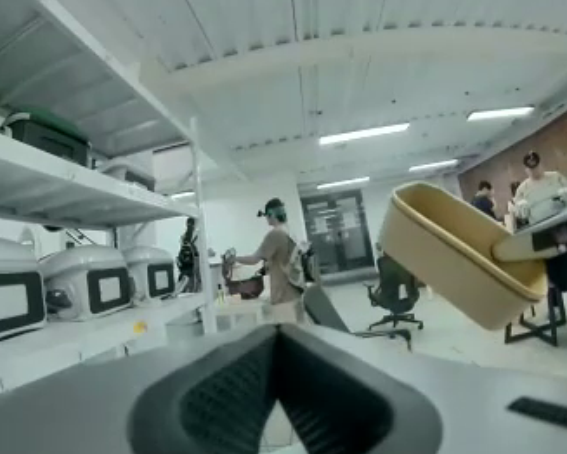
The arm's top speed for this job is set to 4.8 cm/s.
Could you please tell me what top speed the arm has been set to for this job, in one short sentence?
The arm's top speed is set to 4.8 cm/s.
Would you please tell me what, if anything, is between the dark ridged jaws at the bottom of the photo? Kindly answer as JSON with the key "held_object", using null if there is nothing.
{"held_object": null}
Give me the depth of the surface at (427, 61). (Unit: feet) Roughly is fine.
7
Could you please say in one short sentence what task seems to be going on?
A tan open container seems to be being held up and moved in a room with white shelving.
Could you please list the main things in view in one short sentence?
In view are white shelves with white dark-fronted items, a tan open container, office chairs, several people, ceiling lights and dark gripper jaws.
